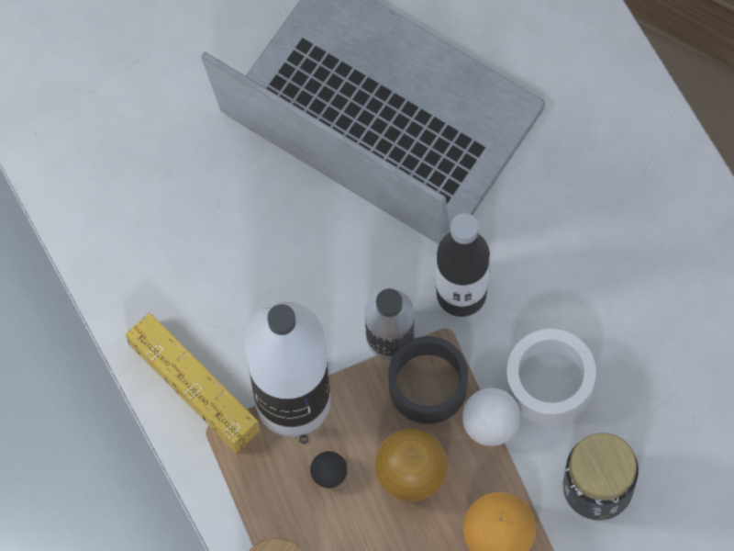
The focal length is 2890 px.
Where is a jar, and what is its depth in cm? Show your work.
Position in the image: (600, 477)
Opposite edges: (566, 469), (636, 483)
Size in pixels = sqrt((636 - 566)**2 + (483 - 469)**2) = 71 px
Real size ~ 8.0 cm
Distance = focal length * real size / size in pixels = 2890 * 8.0 / 71 = 325.6 cm
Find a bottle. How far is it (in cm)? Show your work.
Position in the image: (462, 268)
Opposite edges: (436, 264), (488, 265)
Size in pixels = sqrt((488 - 436)**2 + (265 - 264)**2) = 52 px
Real size ~ 5.8 cm
Distance = focal length * real size / size in pixels = 2890 * 5.8 / 52 = 322.3 cm
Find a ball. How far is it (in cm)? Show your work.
Position in the image: (491, 417)
Opposite edges: (462, 417), (519, 417)
Size in pixels = 519 - 462 = 57 px
Real size ~ 6.5 cm
Distance = focal length * real size / size in pixels = 2890 * 6.5 / 57 = 329.6 cm
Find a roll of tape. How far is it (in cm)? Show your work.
Position in the image: (428, 349)
Opposite edges: (428, 336), (428, 423)
Size in pixels = 423 - 336 = 87 px
Real size ~ 10.0 cm
Distance = focal length * real size / size in pixels = 2890 * 10.0 / 87 = 332.2 cm
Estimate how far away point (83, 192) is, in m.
3.46
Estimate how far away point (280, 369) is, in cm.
312.3
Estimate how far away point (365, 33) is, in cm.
350.2
